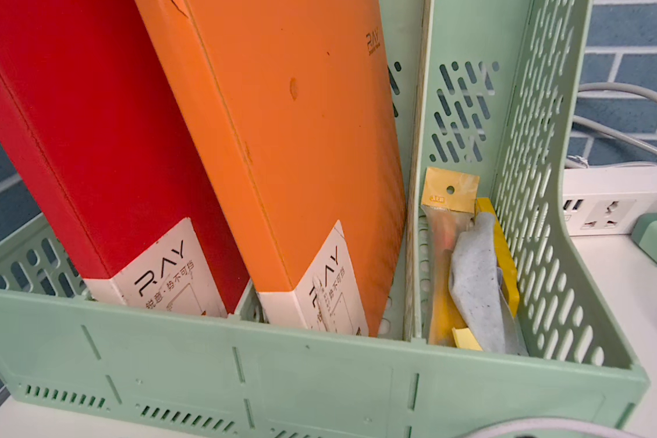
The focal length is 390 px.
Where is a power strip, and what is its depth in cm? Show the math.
Location: (608, 194)
Edges: (634, 166), (637, 220)
Size in pixels = sqrt((637 - 634)^2 + (220 - 166)^2) = 54 px
Actual size ≈ 4.5 cm
Distance = focal length * actual size / size in pixels = 390 * 4.5 / 54 = 32.5 cm
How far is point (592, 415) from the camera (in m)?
0.155
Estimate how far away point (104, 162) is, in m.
0.177
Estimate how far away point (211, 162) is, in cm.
14.9
